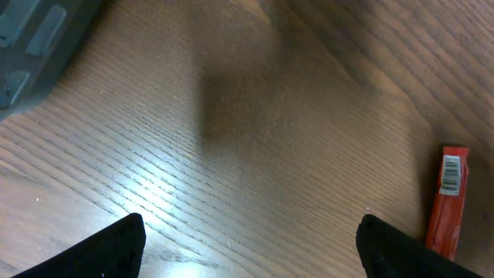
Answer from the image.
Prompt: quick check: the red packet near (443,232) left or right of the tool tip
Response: right

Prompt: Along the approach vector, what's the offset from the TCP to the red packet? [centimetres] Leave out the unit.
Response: 8.6

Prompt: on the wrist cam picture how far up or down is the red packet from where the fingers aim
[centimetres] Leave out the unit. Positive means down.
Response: 9.4

